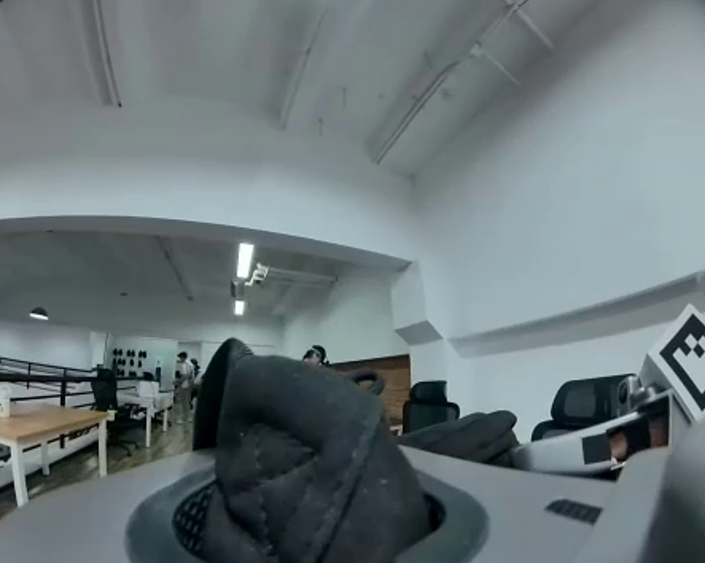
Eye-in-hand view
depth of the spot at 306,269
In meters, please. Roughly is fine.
3.73 m
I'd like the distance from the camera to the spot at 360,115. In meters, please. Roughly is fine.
1.85 m
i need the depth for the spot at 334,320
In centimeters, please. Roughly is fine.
343 cm
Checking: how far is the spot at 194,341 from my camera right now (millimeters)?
4084 mm
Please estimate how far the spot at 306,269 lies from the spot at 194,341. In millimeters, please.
2840 mm
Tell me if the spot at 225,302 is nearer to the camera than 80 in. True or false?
false
